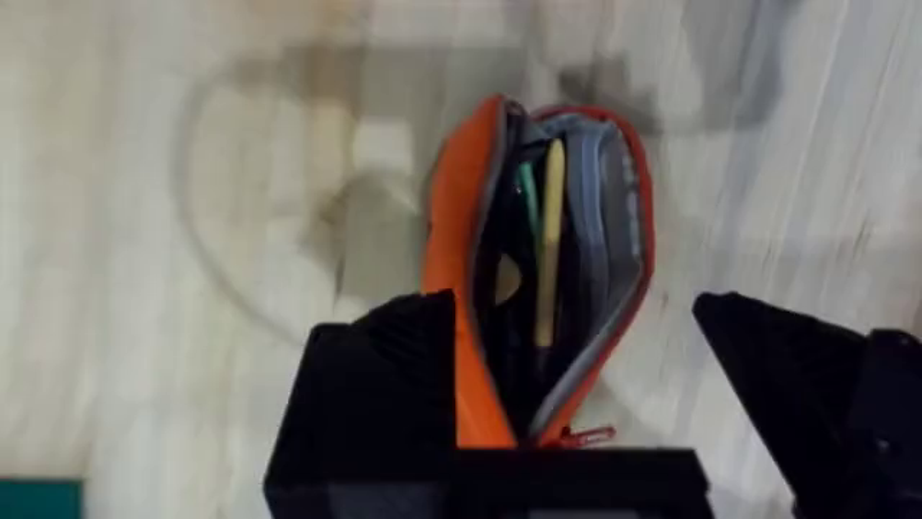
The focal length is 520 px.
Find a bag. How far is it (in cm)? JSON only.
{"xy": [523, 382], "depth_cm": 29.7}
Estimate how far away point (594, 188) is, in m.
0.277
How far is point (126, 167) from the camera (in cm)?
29.8
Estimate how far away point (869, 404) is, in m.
0.158
